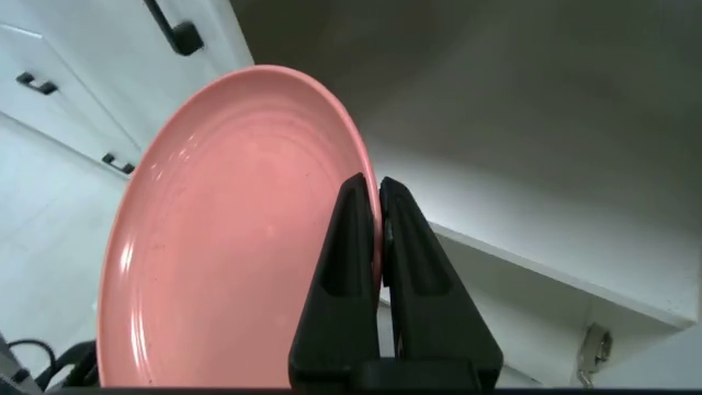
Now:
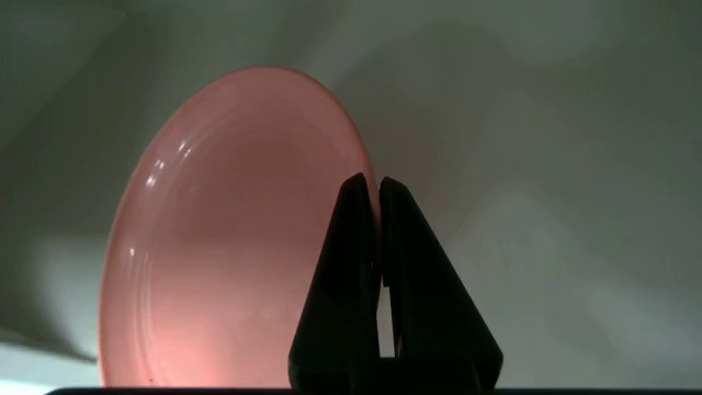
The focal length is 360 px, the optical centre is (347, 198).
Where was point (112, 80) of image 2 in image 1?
[307, 19]
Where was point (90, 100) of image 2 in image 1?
[292, 28]
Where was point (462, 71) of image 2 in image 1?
[551, 85]
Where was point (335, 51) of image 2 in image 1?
[475, 49]
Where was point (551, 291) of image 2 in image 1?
[565, 187]
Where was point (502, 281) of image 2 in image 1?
[545, 179]
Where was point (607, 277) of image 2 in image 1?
[591, 187]
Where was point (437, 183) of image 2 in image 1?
[523, 134]
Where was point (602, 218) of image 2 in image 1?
[598, 166]
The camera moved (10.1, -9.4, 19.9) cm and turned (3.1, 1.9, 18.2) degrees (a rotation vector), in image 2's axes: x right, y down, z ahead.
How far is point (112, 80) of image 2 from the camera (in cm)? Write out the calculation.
Match in image 1: (307, 19)
Lens distortion: small
Without the rotation = (307, 19) rotated by (-3.1, -1.9, -18.2) degrees = (246, 64)
Shift in x = 246 - 112 = 134 px
Pixels from centre = 246 - 347 = -101 px
Depth = (focal length * move right - pixels from centre * move ahead) / shift = (360 * 10.1 - (-101) * 19.9) / 134 = (3636 - (-2009.9)) / 134 = 5645.9 / 134 = 42.1 cm
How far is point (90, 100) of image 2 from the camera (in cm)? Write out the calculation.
Match in image 1: (292, 28)
Lens distortion: small
Without the rotation = (292, 28) rotated by (-3.1, -1.9, -18.2) degrees = (235, 77)
Shift in x = 235 - 90 = 145 px
Pixels from centre = 235 - 347 = -112 px
Depth = (focal length * move right - pixels from centre * move ahead) / shift = (360 * 10.1 - (-112) * 19.9) / 145 = (3636 - (-2228.8)) / 145 = 5864.8 / 145 = 40.4 cm
